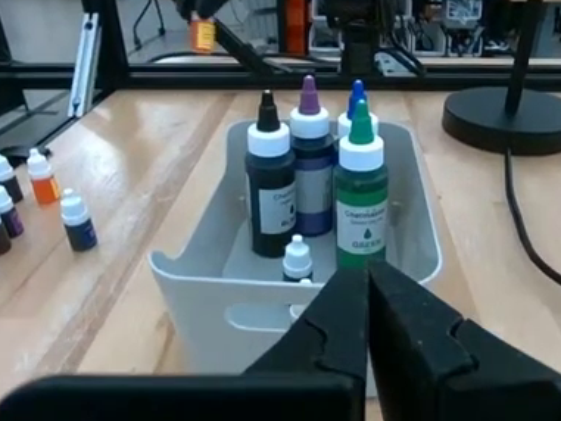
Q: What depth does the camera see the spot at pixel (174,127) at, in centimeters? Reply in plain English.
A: The spot at pixel (174,127) has a depth from the camera of 58.5 centimeters.
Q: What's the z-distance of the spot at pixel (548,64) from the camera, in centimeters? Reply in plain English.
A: The spot at pixel (548,64) appears at a camera distance of 69.9 centimeters.
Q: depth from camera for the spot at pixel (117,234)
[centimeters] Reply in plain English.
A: The spot at pixel (117,234) appears at a camera distance of 39.5 centimeters.
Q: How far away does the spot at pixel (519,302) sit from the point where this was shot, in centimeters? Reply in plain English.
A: The distance from the camera to the spot at pixel (519,302) is 30.3 centimeters.
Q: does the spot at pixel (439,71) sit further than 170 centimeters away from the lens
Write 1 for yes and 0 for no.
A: 0
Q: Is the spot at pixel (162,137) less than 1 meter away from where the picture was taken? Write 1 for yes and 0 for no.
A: 1
